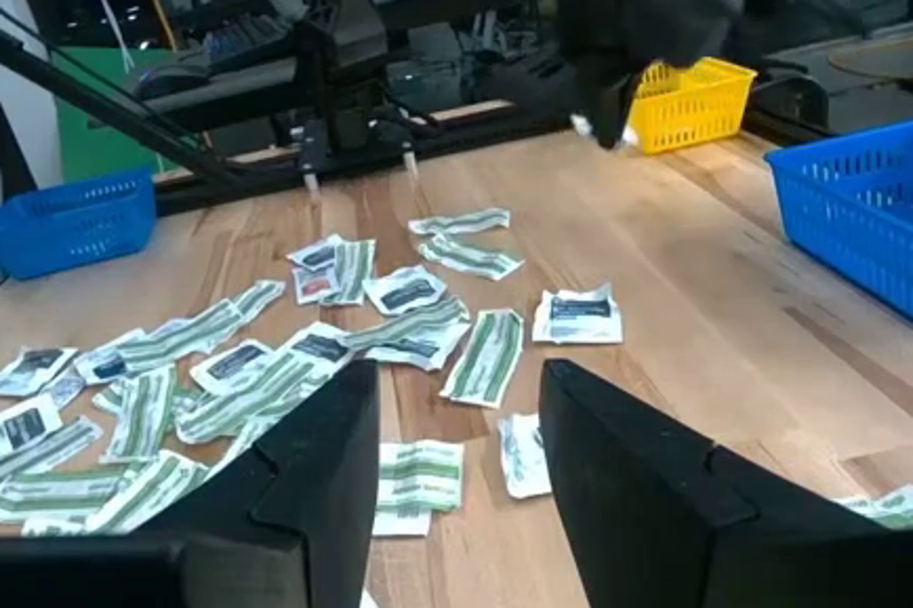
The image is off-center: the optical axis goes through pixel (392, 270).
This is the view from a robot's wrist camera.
What is the vector from the point where the gripper's fingertips close together to the green-and-white strip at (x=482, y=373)? Camera axes: x right, y down, z forward. Unit: centimeters.
[3.5, 3.9, 26.8]
Where in 3D space is the white packet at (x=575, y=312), relative to the camera? Use the camera axes x right, y down, z forward and give the answer in centimeters.
[10.6, 2.6, 41.3]
